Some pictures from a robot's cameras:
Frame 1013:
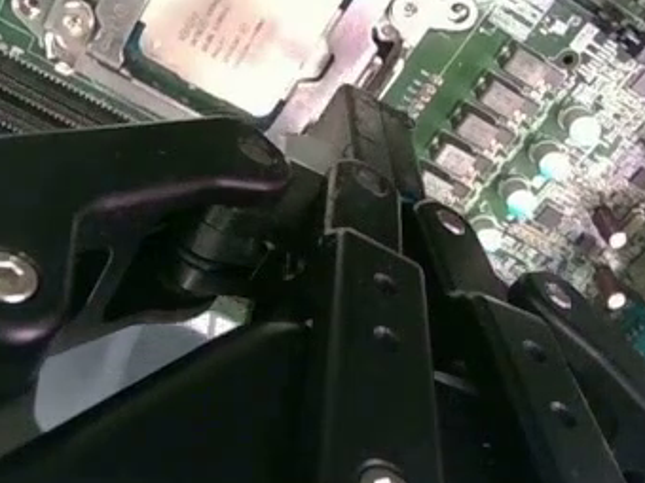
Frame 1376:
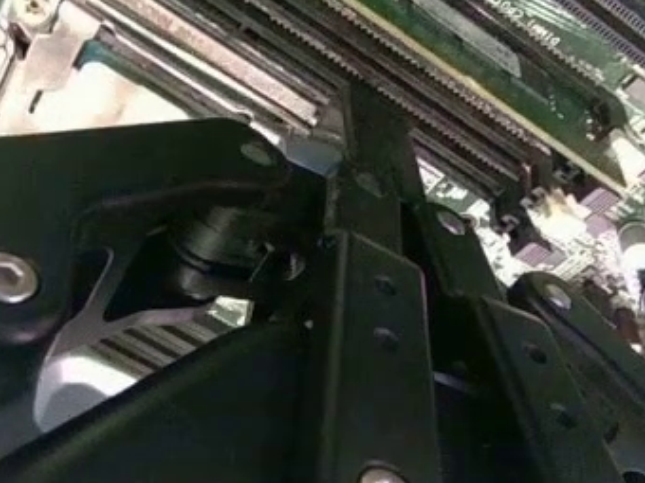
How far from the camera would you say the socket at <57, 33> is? 6.5 inches
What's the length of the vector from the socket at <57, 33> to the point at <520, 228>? 4.5 inches
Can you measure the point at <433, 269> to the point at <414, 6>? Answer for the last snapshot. 2.0 inches
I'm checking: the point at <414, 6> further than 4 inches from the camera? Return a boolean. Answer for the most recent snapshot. True
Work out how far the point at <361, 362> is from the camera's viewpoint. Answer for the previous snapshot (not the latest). 3.2 inches
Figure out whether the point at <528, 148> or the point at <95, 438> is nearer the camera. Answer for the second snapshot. The point at <95, 438>
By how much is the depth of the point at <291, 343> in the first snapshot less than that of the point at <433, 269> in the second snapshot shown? 1.0 inches
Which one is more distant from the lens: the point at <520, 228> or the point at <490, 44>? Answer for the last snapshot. The point at <520, 228>
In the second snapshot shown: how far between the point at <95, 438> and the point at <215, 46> 4.7 inches
